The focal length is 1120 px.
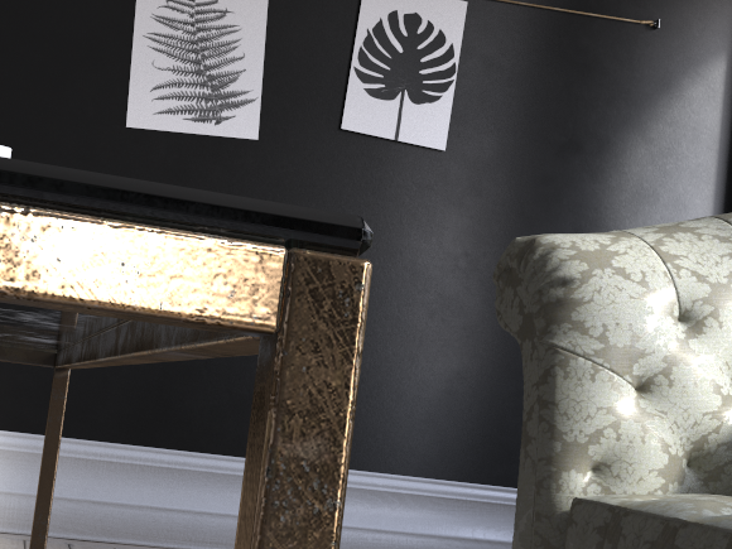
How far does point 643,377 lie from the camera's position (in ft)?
7.23

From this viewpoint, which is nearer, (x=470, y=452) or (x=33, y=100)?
(x=33, y=100)

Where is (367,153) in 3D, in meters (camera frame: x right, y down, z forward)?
(0.00, -0.44, 4.07)

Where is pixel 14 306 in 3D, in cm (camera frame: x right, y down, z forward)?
(-22, 2, 68)

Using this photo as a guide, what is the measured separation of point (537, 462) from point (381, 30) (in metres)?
2.33

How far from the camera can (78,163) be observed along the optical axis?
3746 mm

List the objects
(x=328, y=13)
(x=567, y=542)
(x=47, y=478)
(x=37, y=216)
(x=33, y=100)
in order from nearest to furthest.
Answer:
(x=37, y=216)
(x=47, y=478)
(x=567, y=542)
(x=33, y=100)
(x=328, y=13)

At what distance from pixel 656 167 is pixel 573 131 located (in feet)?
1.21

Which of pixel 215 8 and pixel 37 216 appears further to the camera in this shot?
pixel 215 8

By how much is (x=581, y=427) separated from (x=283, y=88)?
2.20 m

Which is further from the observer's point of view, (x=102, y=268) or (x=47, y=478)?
(x=47, y=478)

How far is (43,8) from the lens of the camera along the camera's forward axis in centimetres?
376

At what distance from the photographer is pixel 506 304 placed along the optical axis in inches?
94.8

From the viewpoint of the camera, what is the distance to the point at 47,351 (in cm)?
164

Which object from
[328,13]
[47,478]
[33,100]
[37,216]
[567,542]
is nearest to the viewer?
[37,216]

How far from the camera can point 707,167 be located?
4503mm

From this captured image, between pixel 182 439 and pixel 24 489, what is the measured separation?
548 millimetres

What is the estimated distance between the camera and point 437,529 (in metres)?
4.01

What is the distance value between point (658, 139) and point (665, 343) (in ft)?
7.79

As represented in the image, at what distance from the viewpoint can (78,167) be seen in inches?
147

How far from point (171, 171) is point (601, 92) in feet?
5.55

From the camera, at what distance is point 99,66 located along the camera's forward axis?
380 centimetres

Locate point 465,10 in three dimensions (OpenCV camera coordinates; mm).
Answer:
(361, -973, 4222)
